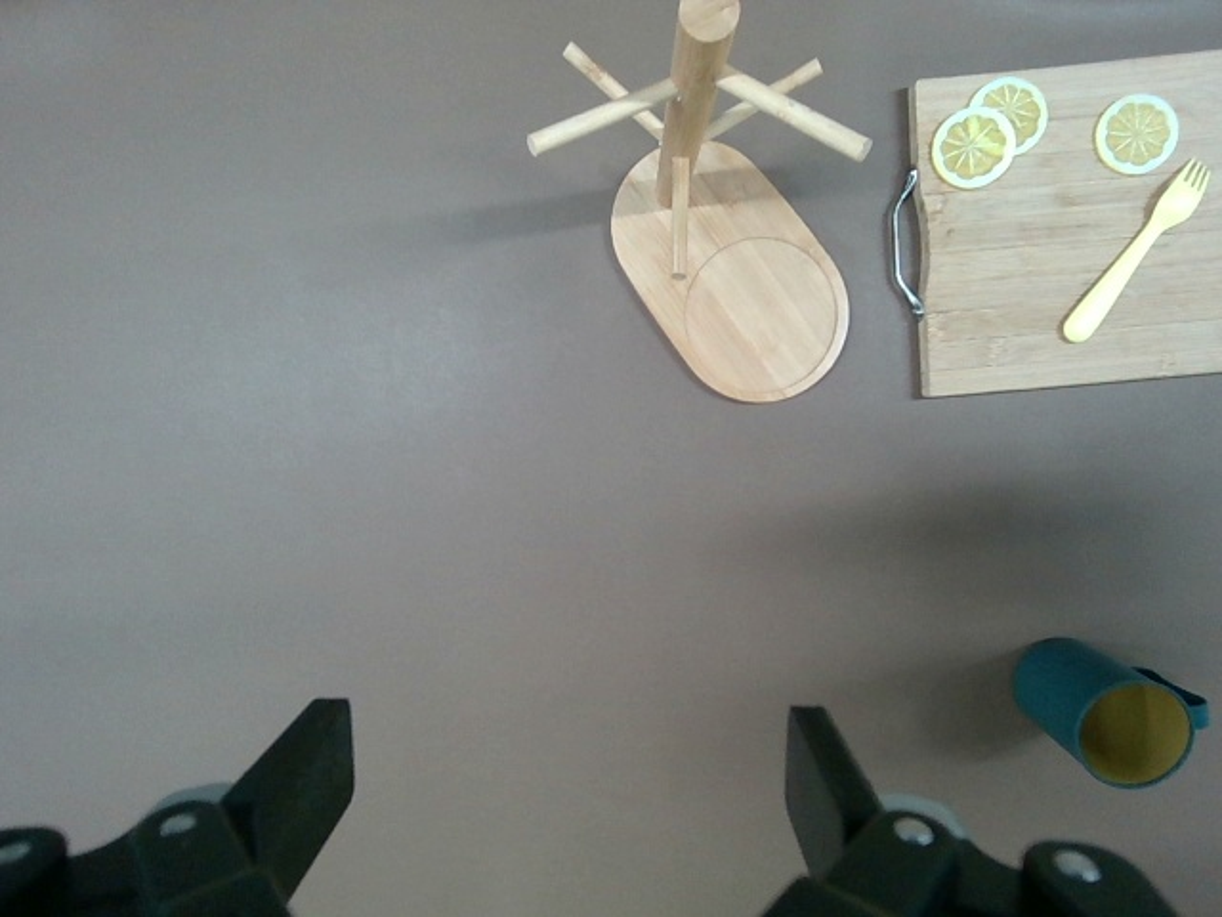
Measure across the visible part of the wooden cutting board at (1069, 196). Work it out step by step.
True span: about 23.6 cm
Endpoints: (1065, 67), (1077, 382)
Span in pixels = sqrt((1077 - 1065)^2 + (382 - 67)^2) = 315 px
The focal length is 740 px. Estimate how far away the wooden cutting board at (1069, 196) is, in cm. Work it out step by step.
Depth = focal length * true span / span in pixels = 740 * 23.6 / 315 = 55.4 cm
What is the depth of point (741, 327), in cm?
58.1
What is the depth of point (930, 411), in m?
0.595
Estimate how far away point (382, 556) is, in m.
0.614
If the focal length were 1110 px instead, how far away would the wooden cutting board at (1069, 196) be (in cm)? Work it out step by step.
Depth = focal length * true span / span in pixels = 1110 * 23.6 / 315 = 83.2 cm
